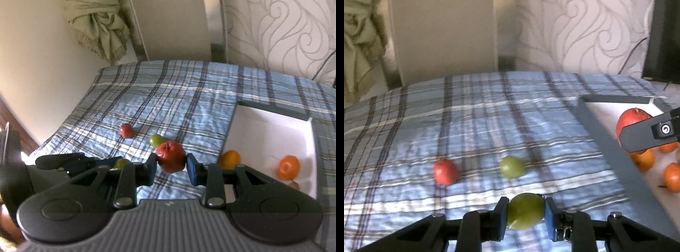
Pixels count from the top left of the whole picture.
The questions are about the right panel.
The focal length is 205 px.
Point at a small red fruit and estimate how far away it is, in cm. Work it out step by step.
Pixel: (445, 171)
Edge pixels: (446, 158), (446, 186)
Span in pixels = 186 - 158 = 28 px
True span ≈ 3.2 cm
Depth = focal length × true span / span in pixels = 205 × 3.2 / 28 = 23.4 cm
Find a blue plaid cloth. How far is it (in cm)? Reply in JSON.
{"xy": [478, 125], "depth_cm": 32.5}
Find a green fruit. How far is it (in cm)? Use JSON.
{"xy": [526, 211], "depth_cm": 14.4}
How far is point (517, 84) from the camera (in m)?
0.43
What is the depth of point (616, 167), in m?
0.23
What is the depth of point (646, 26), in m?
0.54
